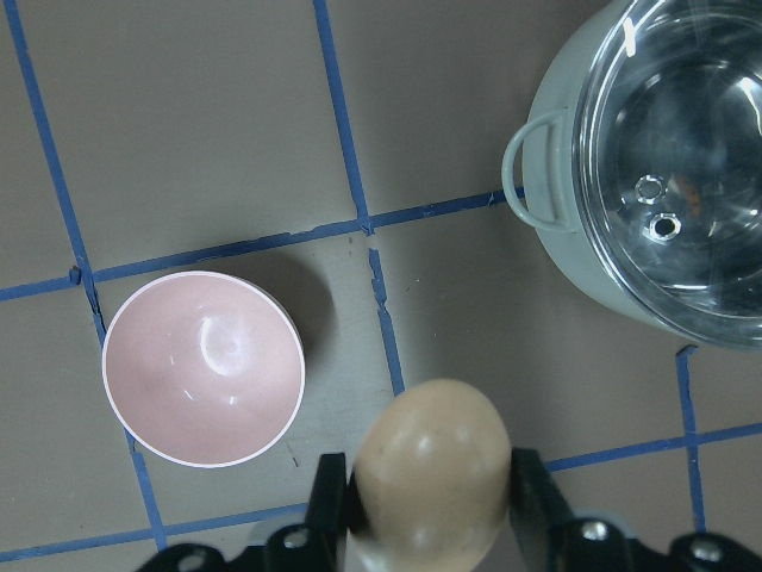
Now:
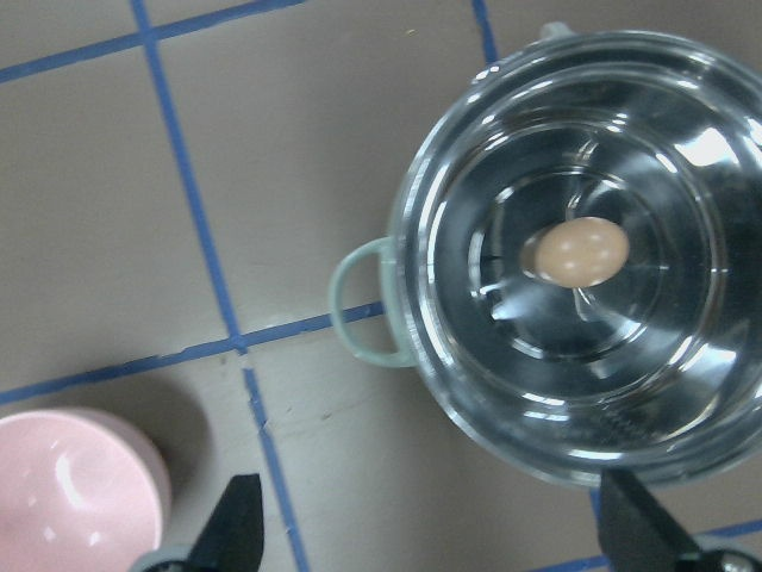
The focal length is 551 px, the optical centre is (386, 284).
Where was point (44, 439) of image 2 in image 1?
[185, 303]
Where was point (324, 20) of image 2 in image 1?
out of view
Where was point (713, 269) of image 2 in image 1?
out of view
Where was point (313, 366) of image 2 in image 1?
[434, 250]
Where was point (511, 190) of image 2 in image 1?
[659, 77]
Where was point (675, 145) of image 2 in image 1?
out of view
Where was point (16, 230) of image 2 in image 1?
[155, 105]
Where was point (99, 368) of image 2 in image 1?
[232, 243]
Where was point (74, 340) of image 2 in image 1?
[209, 215]
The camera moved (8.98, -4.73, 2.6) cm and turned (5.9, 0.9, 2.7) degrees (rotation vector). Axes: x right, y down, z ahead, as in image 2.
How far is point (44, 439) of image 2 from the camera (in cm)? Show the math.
In image 1: (185, 303)
Lens distortion: small
Corrected for the turn = (185, 303) rotated by (-5.9, -0.9, -2.7) degrees = (176, 370)
Shift in x = 176 - 44 = 132 px
Pixels from centre = 176 - 386 = -210 px
Depth = (focal length * move right - pixels from centre * move ahead) / shift = (551 * 8.98 - (-210) * 2.6) / 132 = (4947.98 - (-546)) / 132 = 5493.98 / 132 = 41.6 cm
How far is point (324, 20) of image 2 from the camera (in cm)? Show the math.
In image 1: out of view, so can't triangulate
Depth: about 41.6 cm
